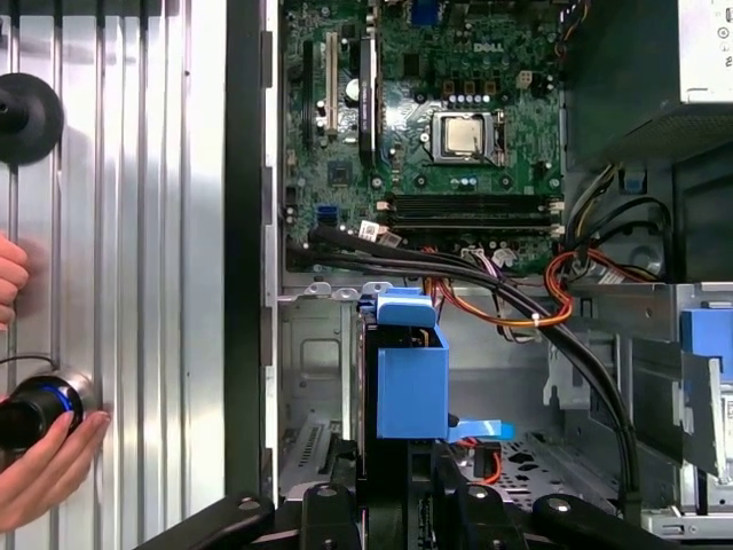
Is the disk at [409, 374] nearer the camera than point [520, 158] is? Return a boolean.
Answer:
true
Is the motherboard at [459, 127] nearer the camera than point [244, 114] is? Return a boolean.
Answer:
false
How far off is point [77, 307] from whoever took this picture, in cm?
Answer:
It's roughly 41.0 cm from the lens.
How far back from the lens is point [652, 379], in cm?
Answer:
Point [652, 379] sits about 27.4 cm away.
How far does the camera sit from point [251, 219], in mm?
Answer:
About 240 mm from the camera.
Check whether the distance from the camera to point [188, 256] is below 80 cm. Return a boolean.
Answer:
true
